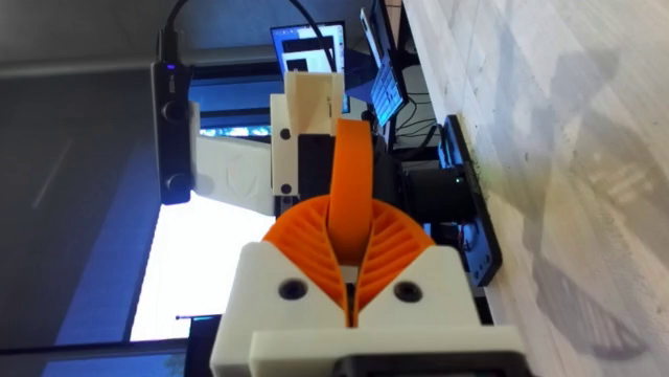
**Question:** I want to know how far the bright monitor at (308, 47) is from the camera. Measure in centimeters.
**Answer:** 257.2 centimeters

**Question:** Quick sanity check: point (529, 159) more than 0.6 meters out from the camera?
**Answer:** No

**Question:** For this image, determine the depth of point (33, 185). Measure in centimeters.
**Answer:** 289.4 centimeters

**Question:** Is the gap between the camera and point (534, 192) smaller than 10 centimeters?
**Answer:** No

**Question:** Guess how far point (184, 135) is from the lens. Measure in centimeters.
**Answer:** 34.1 centimeters

